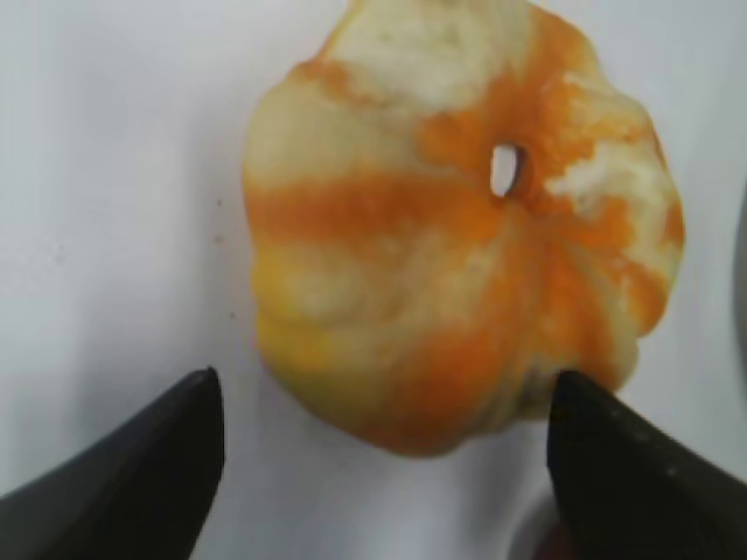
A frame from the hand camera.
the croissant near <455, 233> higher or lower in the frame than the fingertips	higher
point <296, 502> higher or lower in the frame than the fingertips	lower
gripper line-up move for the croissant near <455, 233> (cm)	right 1; up 4
